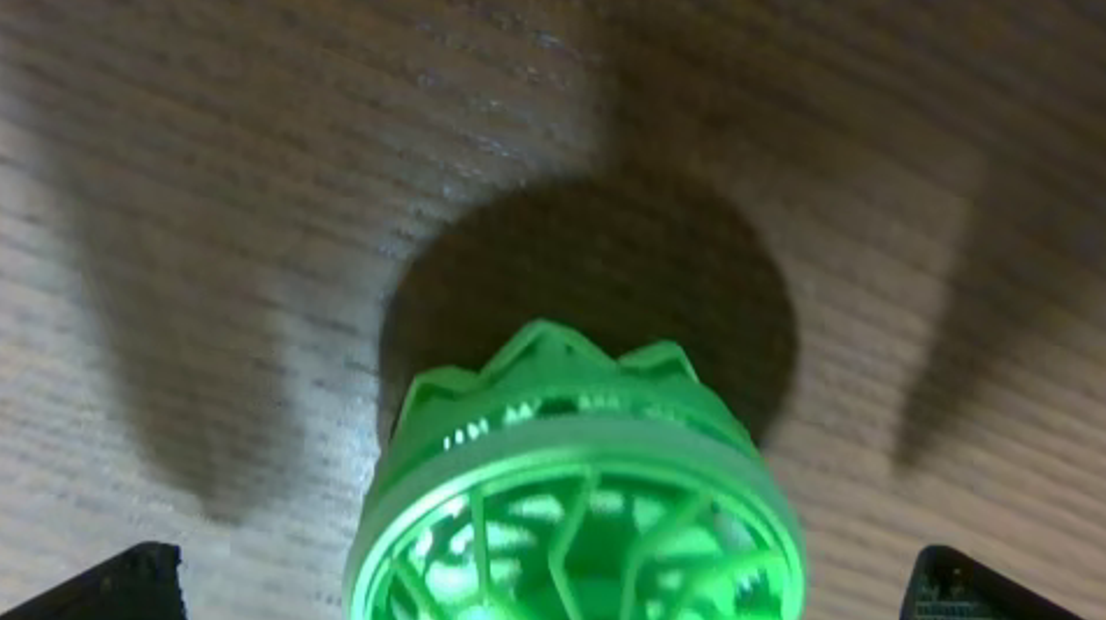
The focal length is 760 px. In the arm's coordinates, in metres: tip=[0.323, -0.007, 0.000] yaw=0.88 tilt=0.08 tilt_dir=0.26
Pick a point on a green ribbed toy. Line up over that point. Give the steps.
Green ribbed toy: at (577, 565)
Where the gripper would land: (524, 586)
Gap right in the picture ≈ 0.004 m
Gap up in the picture ≈ 0.017 m
Picture right, in the arm's axes = (cos(yaw), sin(yaw)) = (cos(0.88), sin(0.88)) = (0.637, 0.771)
Picture up, in the arm's axes = (-sin(yaw), cos(yaw)) = (-0.771, 0.637)
Move = gap right · picture right + gap up · picture up = 0.004 · (0.637, 0.771) + 0.017 · (-0.771, 0.637) = (-0.011, 0.014) m
New position = tip + move = (0.323, -0.007) + (-0.011, 0.014) = (0.312, 0.007) m
Distance to move = √((-0.011)² + 0.014²) = 0.018 m
Lined up already (within 0.02 m)? 0.018 < 0.02, so yes
